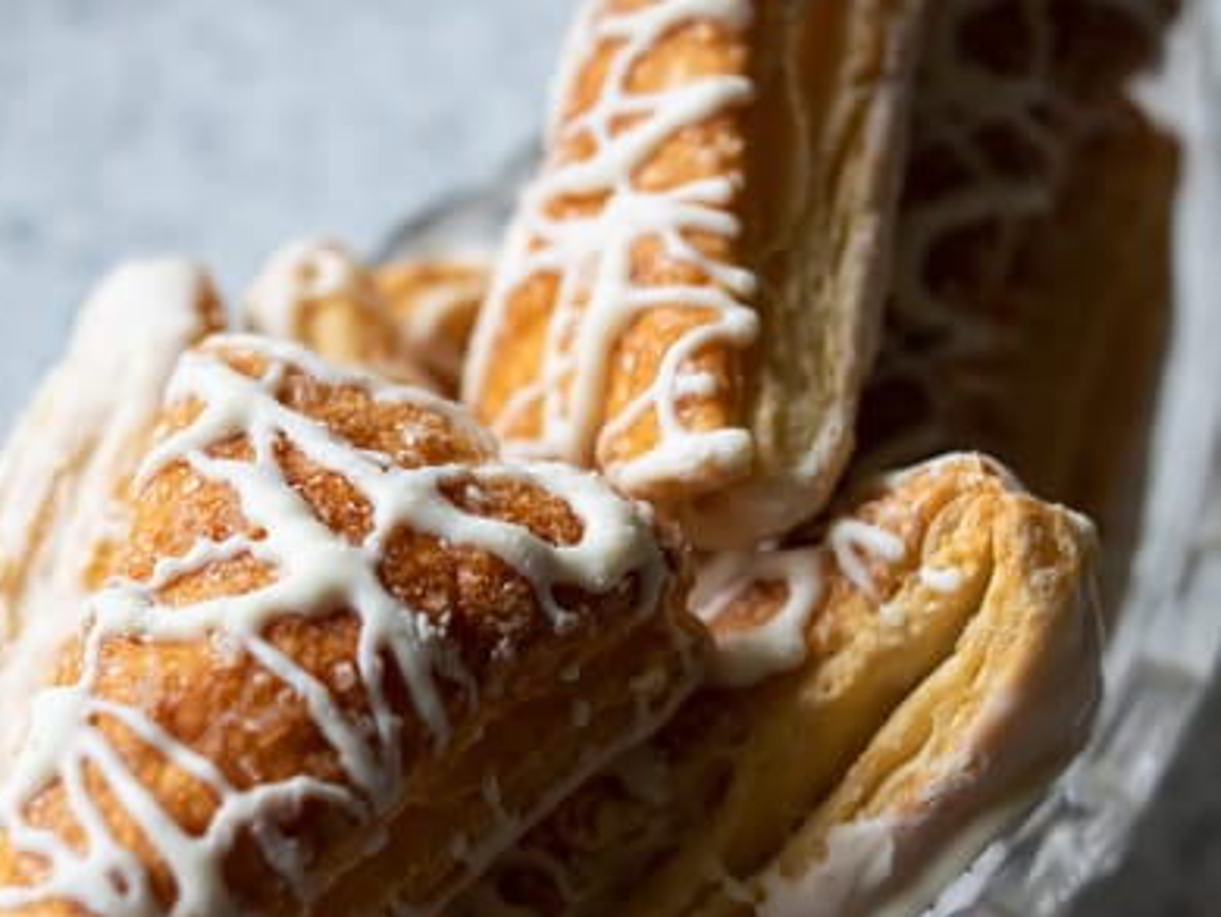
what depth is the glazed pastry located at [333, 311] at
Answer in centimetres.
It's 52.2 centimetres away.
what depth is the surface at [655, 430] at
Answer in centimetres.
It's 46.1 centimetres away.
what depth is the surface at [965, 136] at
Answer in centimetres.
It's 52.7 centimetres away.
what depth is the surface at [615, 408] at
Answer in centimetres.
It's 46.9 centimetres away.
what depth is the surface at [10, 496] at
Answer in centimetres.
It's 48.4 centimetres away.
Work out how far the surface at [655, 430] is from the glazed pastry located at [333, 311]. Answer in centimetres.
That's roughly 7.7 centimetres.
